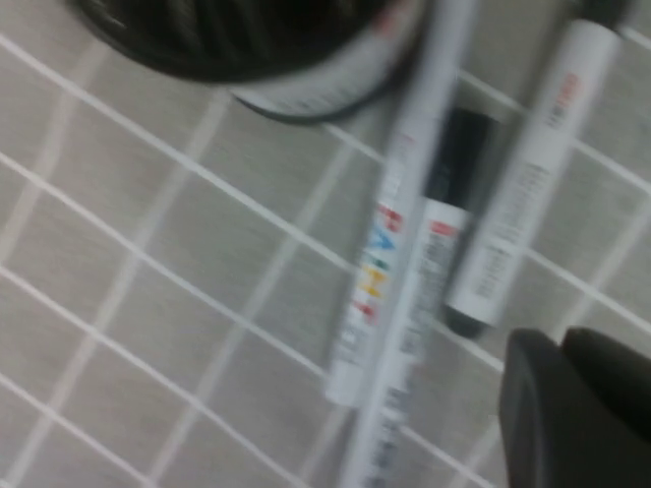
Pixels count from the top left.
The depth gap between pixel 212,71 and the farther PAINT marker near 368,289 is 3 inches.
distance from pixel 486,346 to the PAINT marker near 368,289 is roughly 2 inches
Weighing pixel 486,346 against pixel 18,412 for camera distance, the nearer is pixel 486,346.
